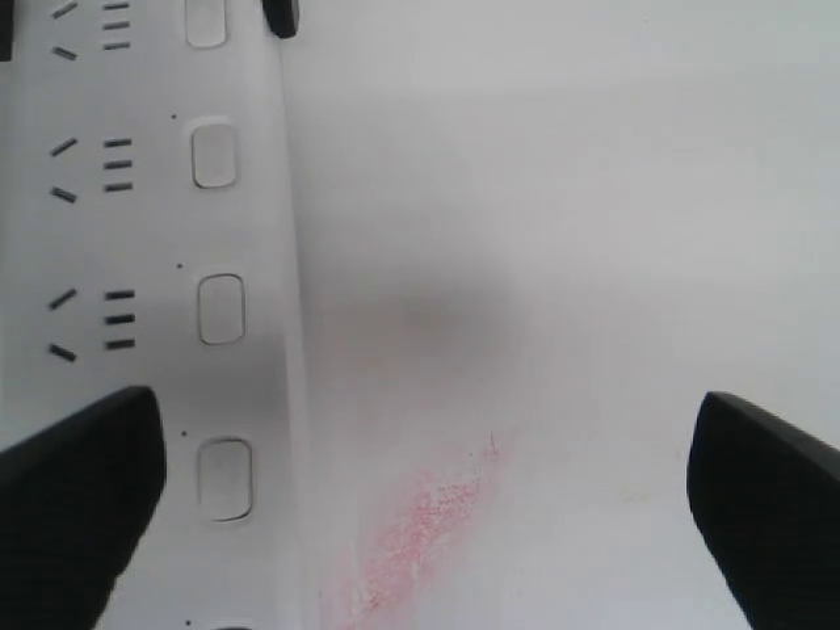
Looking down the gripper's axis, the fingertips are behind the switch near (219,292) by 2.2 inches.
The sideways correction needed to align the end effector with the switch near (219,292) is 2.0 inches left.
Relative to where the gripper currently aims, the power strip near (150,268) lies 2.8 inches left and 0.8 inches up.
